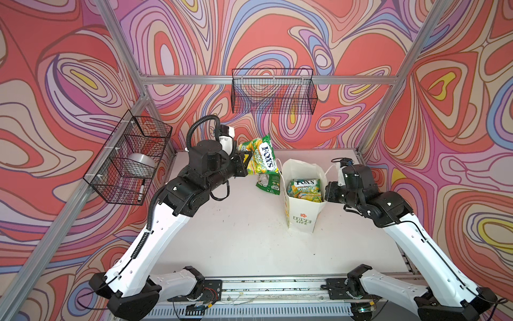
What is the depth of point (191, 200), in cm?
41.3
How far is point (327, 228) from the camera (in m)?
0.912
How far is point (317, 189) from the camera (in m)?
0.806
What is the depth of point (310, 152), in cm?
123.9
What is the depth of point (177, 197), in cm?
41.1
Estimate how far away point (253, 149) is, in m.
0.624
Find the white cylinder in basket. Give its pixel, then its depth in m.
(138, 161), 0.702 m
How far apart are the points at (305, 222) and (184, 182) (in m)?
0.547
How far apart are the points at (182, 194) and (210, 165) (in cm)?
8.5
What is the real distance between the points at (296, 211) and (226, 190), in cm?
35.7
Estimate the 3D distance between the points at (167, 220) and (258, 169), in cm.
30.6
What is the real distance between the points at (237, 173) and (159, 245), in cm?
25.3
